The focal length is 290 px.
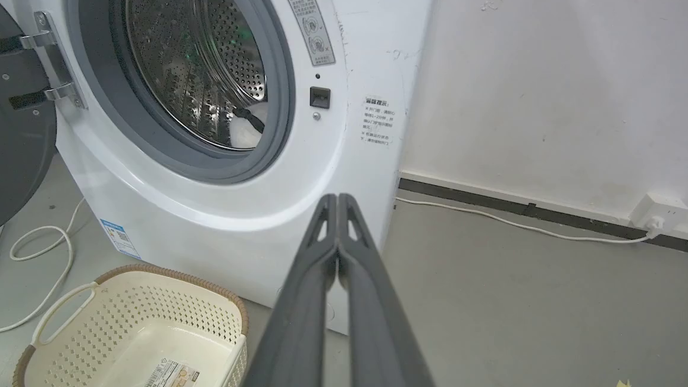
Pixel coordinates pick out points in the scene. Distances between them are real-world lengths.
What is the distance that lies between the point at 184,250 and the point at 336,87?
1.513 feet

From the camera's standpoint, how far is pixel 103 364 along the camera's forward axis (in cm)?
49.8

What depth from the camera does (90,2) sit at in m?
0.345

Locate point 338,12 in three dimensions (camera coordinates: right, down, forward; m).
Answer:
(-0.004, -0.154, 0.243)

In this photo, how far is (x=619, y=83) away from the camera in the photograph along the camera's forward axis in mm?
649

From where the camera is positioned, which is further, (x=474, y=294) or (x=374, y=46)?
(x=474, y=294)

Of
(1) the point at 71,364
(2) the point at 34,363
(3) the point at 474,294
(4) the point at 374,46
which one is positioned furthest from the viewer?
(3) the point at 474,294

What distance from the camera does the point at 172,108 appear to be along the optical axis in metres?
0.514

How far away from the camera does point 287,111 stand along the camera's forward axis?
33.4 centimetres

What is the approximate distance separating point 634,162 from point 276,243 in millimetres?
891

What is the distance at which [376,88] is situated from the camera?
272mm

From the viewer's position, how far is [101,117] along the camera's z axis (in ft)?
1.452

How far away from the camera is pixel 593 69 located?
2.126ft

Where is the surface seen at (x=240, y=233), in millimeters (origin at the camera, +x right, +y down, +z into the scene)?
(-170, 65, 470)

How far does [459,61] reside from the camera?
0.717m

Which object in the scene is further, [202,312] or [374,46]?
[202,312]

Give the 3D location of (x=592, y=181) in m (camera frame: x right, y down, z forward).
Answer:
(0.655, -0.031, 0.780)

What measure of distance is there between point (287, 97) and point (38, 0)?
0.381 m

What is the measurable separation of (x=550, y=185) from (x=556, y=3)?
17.72 inches

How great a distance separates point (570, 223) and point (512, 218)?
0.158 metres

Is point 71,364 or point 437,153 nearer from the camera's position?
point 71,364

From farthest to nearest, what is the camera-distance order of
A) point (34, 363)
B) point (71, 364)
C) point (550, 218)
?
point (550, 218), point (71, 364), point (34, 363)

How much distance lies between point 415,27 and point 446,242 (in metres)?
0.667
